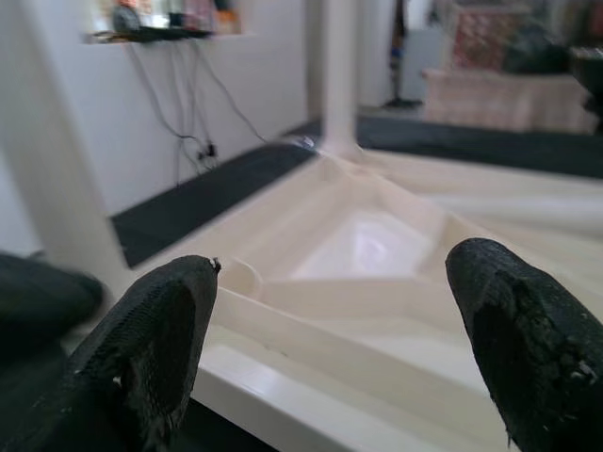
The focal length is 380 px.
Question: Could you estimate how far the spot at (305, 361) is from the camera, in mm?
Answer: 192 millimeters

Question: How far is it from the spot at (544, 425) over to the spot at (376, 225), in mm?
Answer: 255 millimeters

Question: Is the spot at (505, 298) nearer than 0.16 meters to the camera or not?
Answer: Yes

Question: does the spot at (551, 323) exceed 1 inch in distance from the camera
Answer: Yes

